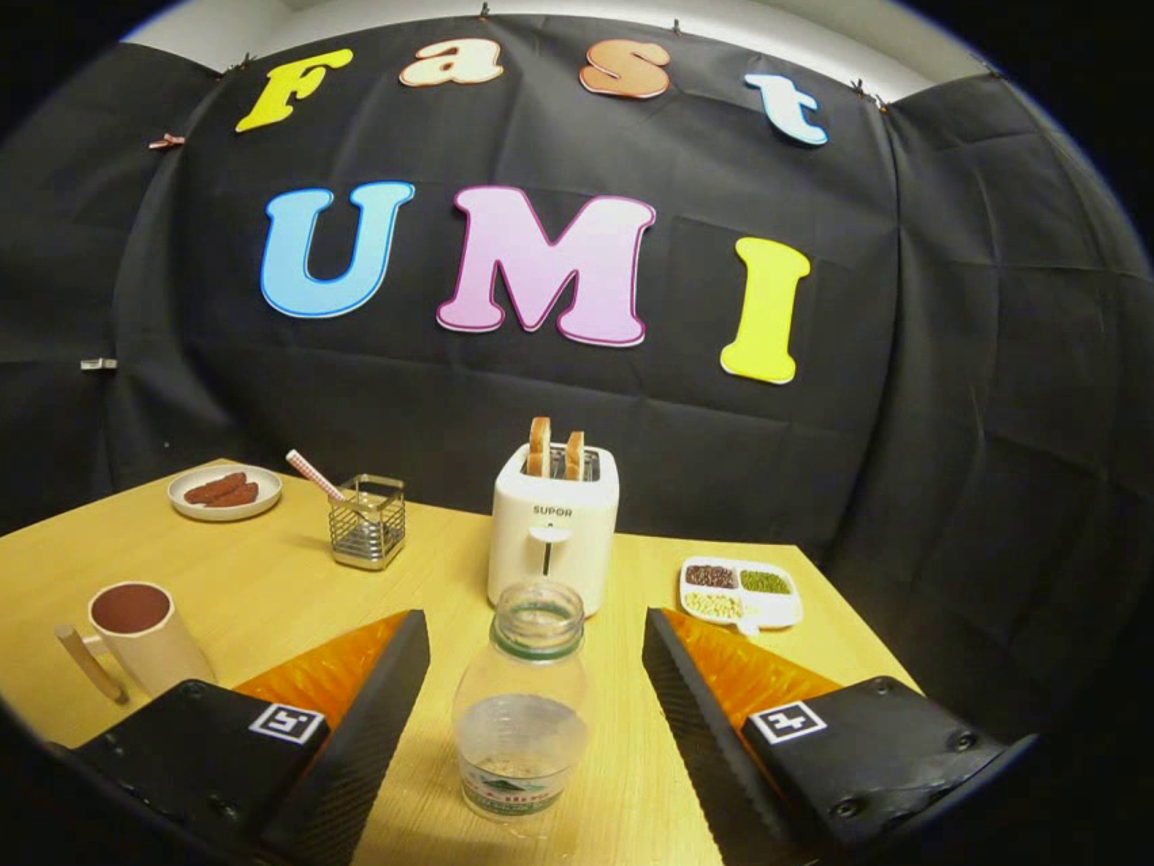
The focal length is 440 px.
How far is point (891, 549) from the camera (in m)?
0.679
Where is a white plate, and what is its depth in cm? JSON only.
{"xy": [768, 610], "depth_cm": 43.2}
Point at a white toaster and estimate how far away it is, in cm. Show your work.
Position in the image: (551, 538)
Edges: (492, 518), (613, 534)
Apparent size = sqrt((613 - 492)^2 + (534 - 518)^2) = 122 px
Real size ≈ 11.5 cm
Distance = focal length * real size / apparent size = 440 * 11.5 / 122 = 41.5 cm
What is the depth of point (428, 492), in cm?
78.2
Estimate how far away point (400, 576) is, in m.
0.457
